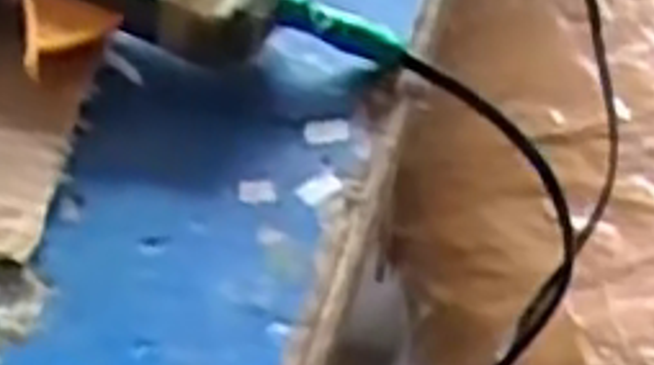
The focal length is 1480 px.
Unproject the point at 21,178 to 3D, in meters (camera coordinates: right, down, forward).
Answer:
(-0.084, -0.001, 0.410)

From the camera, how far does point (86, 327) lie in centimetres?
38.0

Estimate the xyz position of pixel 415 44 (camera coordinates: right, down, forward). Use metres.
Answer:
(0.027, -0.042, 0.450)

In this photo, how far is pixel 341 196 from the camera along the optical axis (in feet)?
1.330

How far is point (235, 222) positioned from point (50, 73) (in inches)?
3.08

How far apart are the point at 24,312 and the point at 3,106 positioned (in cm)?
7.2

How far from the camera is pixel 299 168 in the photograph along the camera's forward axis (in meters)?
0.412

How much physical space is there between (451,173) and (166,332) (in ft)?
1.135

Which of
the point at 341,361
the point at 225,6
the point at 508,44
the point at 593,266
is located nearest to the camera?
the point at 225,6

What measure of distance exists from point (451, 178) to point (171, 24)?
29.9 centimetres

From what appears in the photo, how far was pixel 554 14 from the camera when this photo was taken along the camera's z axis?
0.769 metres

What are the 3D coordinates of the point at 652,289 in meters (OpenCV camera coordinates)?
(0.142, 0.046, 0.645)

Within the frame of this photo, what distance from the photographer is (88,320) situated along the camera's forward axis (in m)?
0.381

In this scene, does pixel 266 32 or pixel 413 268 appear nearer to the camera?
pixel 266 32

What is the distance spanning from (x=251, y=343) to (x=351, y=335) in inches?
30.33

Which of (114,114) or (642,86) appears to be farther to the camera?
(642,86)

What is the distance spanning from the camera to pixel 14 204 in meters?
0.404

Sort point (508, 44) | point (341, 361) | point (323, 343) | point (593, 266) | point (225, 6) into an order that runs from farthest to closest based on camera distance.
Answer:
point (341, 361) → point (508, 44) → point (593, 266) → point (225, 6) → point (323, 343)

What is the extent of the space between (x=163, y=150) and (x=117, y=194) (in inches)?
0.80

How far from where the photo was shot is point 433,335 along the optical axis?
669 millimetres

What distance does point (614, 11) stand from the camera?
0.759m

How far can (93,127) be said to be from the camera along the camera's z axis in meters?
0.426

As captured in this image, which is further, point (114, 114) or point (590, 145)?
point (590, 145)
